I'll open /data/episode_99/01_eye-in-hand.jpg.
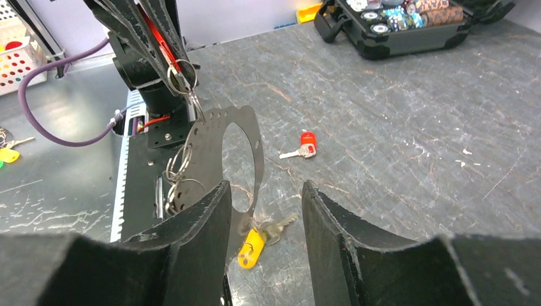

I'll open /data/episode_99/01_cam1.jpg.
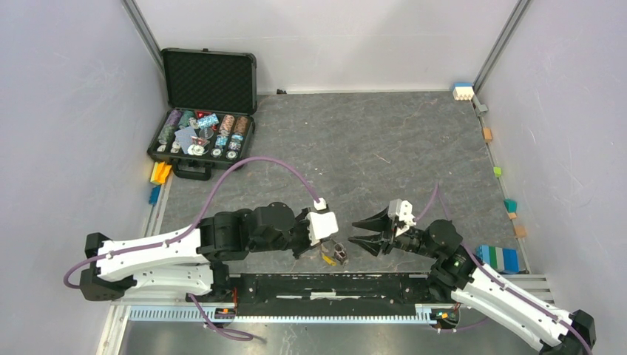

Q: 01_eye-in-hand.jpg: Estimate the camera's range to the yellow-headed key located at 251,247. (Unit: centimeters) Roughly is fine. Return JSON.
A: {"estimate_cm": 31}
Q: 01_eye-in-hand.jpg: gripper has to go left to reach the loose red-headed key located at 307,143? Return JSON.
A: {"estimate": false}
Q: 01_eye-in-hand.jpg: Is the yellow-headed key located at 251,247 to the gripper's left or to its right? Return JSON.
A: {"estimate": "left"}
